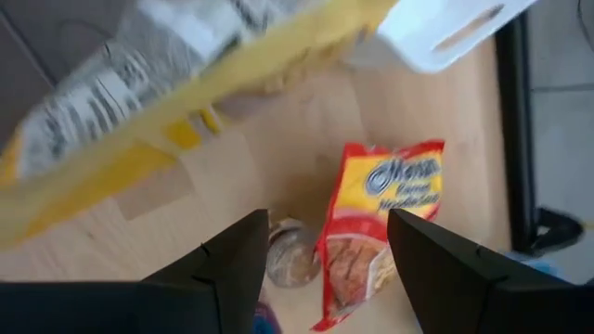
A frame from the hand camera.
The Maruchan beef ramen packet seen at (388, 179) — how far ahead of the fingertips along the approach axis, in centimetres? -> 10 centimetres
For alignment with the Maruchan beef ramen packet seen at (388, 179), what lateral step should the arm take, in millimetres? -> right 52 millimetres
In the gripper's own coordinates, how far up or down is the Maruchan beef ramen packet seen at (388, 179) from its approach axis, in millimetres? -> down 24 millimetres
